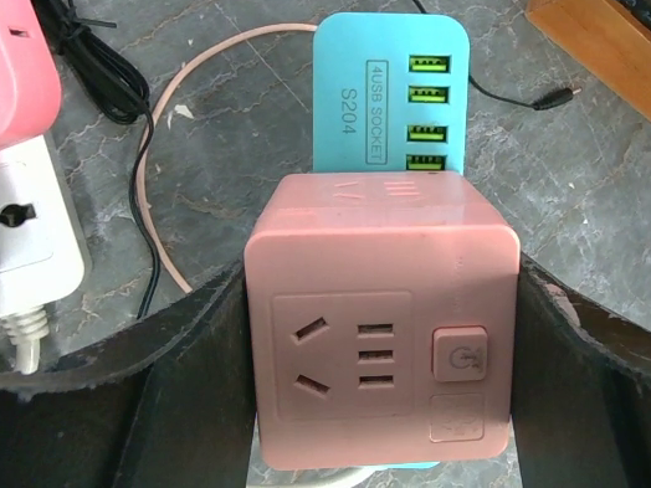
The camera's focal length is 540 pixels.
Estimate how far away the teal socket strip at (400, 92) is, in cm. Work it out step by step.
True size ≈ 4.8 cm
Opposite edges: (312, 92), (467, 93)
Size in pixels = √((467 - 312)² + (93 - 92)²) = 155 px
Depth = focal length · true size / size in pixels = 540 · 4.8 / 155 = 16.7 cm
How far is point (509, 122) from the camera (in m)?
0.31
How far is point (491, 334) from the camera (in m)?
0.12
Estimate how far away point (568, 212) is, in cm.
32.3
